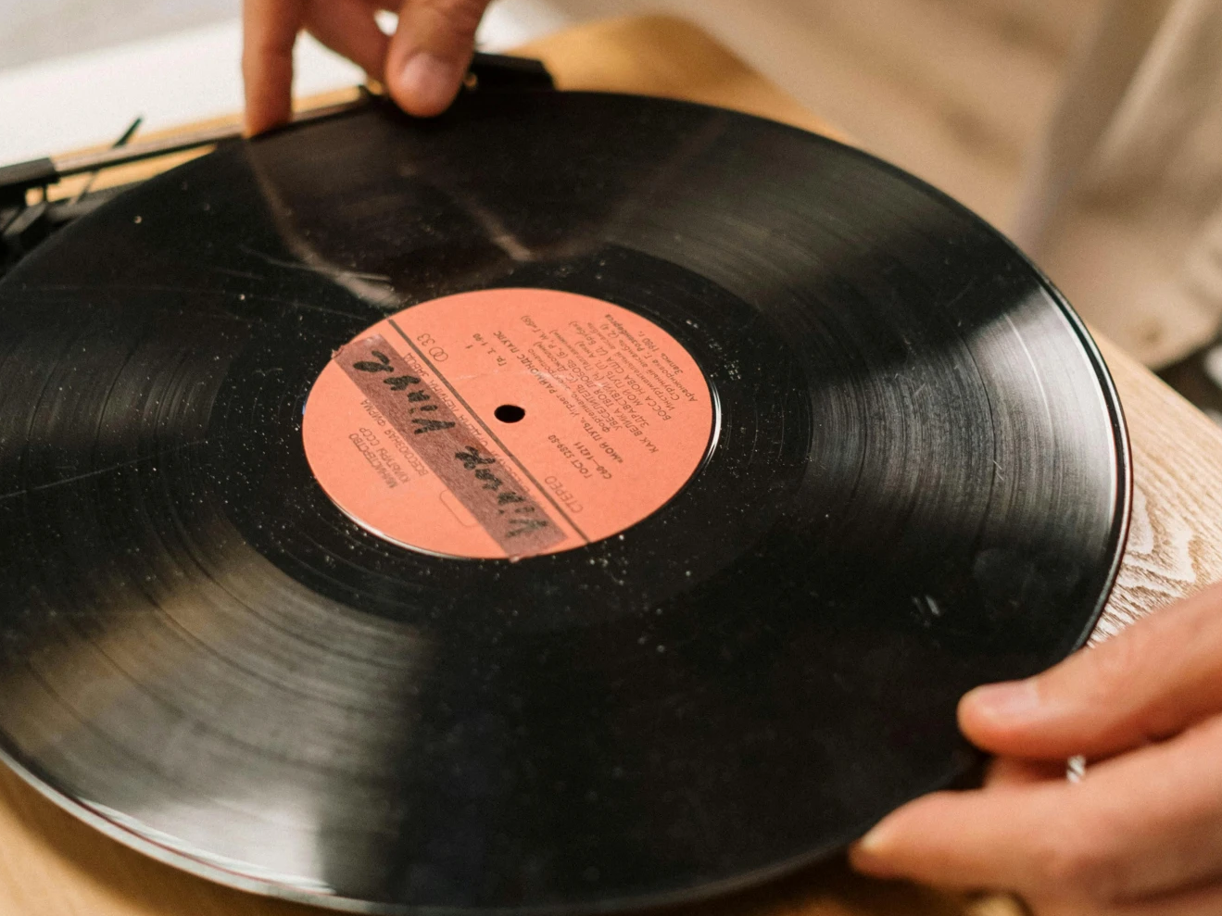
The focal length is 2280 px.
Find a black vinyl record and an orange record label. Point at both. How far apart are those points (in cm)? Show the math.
Black vinyl record: pixel (525, 533), depth ≈ 53.6 cm
Orange record label: pixel (508, 424), depth ≈ 56.9 cm
Offset across the image ≈ 2.6 cm
Depth offset = 56.9 − 53.6 = 3.3 cm
Total distance = √(offset across the image² + depth offset²) = √(2.6² + 3.3²) = 4.2 cm
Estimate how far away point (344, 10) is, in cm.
70.9
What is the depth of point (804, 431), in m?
0.560
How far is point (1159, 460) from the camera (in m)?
0.582
